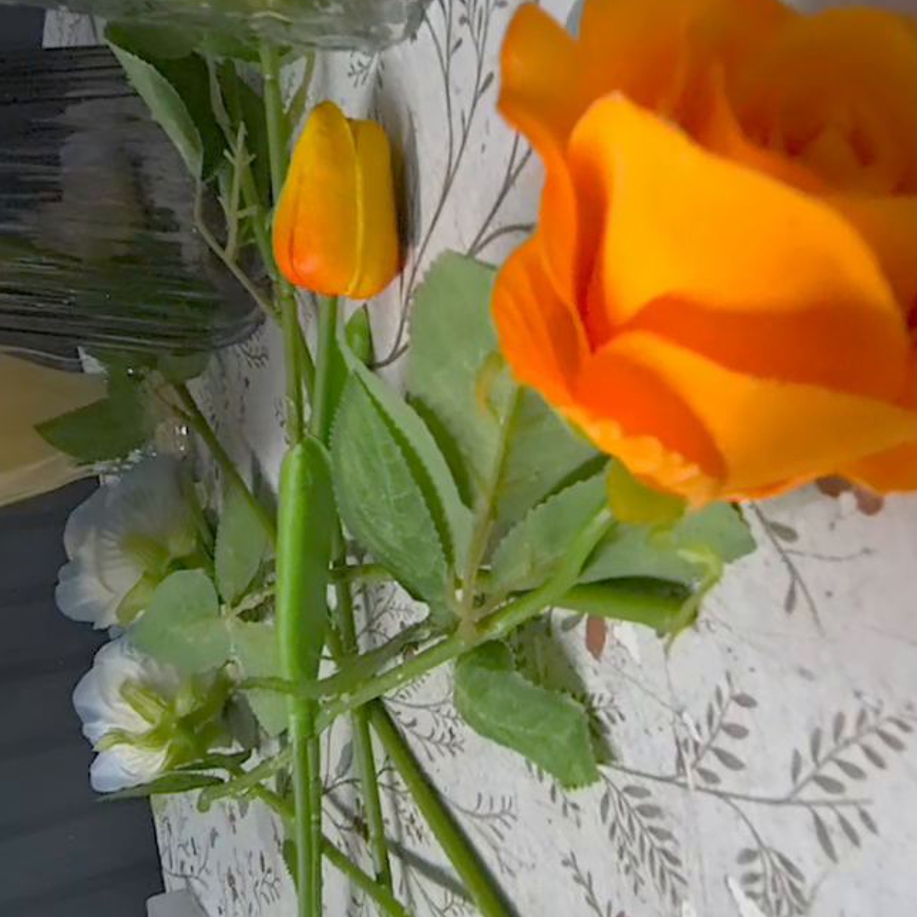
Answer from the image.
Planning a pinch grasp on the orange tulip located at (332, 224): how wide is it? In centimetres, please. Roughly is fine. My estimate is 3 cm.
What is the Euclidean distance between the orange rose located at (806, 282) and the orange tulip located at (332, 224)? In centimetres, please. Roughly is fine. It's about 18 cm.
